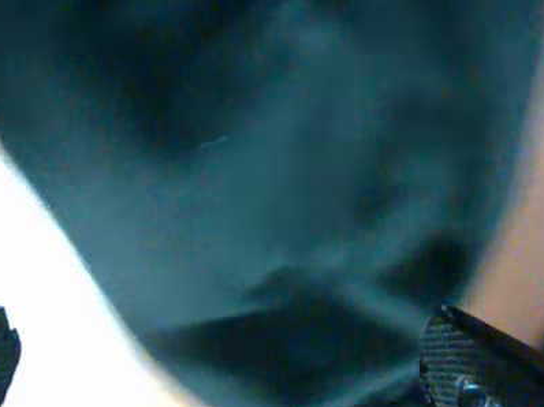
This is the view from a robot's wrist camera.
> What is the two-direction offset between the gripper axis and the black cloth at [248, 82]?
right 1.0 cm and up 3.3 cm
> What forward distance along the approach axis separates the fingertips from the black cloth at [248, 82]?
roughly 8.6 cm
